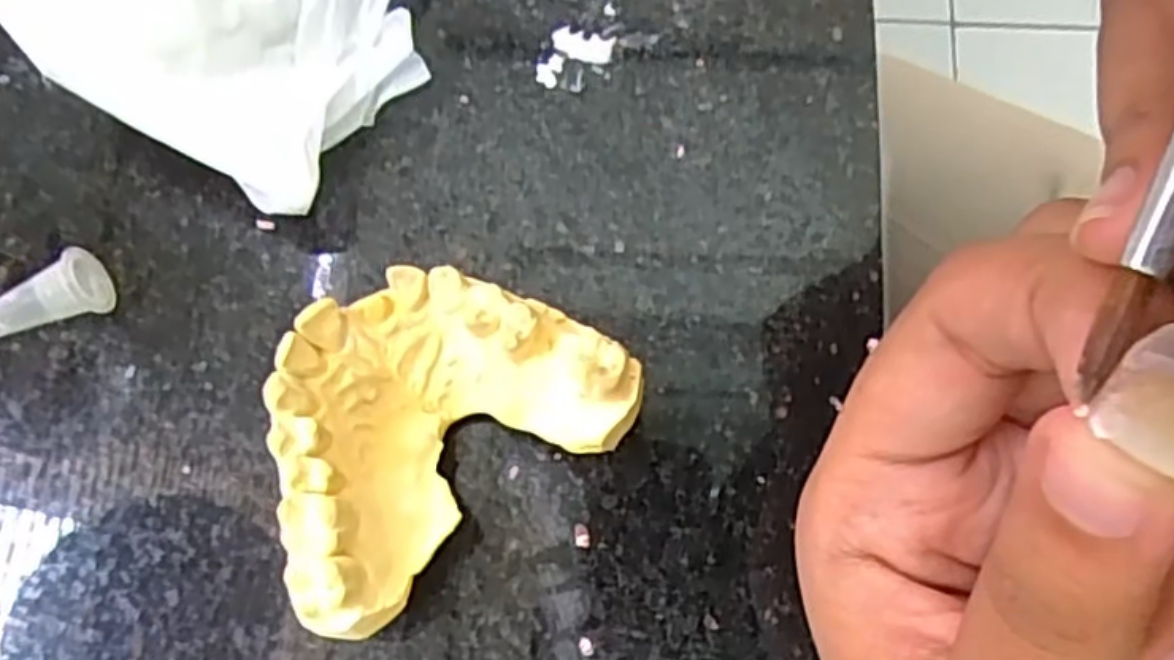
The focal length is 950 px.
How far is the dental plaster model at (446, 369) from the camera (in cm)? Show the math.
Endpoints: (289, 604), (621, 345)
Actual span ≈ 7.8 cm
Span in pixels = sqrt((621 - 289)^2 + (604 - 345)^2) = 421 px
Distance from the camera = focal length * actual span / span in pixels = 950 * 7.8 / 421 = 17.6 cm
